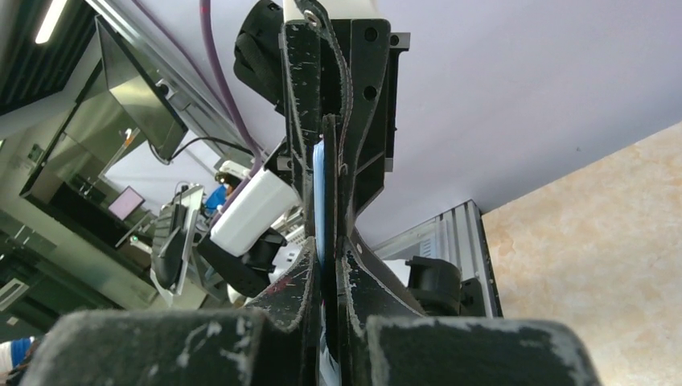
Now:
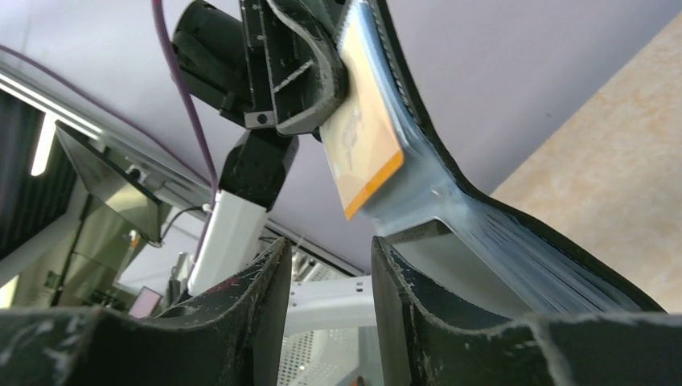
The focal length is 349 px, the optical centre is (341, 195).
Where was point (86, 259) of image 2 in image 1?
[73, 141]
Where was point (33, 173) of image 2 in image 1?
[37, 40]
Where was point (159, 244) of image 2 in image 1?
[167, 162]
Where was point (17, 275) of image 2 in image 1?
[2, 140]
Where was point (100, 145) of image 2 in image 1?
[133, 49]
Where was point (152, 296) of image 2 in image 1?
[135, 197]
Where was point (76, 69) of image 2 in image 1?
out of view
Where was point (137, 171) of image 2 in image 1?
[165, 87]
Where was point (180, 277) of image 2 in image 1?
[187, 205]
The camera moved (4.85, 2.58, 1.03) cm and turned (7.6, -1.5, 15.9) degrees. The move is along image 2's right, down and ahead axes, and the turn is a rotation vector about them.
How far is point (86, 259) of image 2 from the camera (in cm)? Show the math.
Match in image 1: (73, 141)
Lens distortion: small
Without the rotation = (73, 141) rotated by (-7.6, 1.5, -15.9) degrees = (88, 260)
Shift in x = 88 − 86 = 2 px, too small to triangulate
Estimated depth ≈ 422.4 cm
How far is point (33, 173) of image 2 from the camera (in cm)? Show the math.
Match in image 1: (37, 40)
Lens distortion: small
Without the rotation = (37, 40) rotated by (-7.6, 1.5, -15.9) degrees = (39, 176)
Shift in x = 39 − 33 = 6 px, too small to triangulate
Estimated depth ≈ 319.5 cm
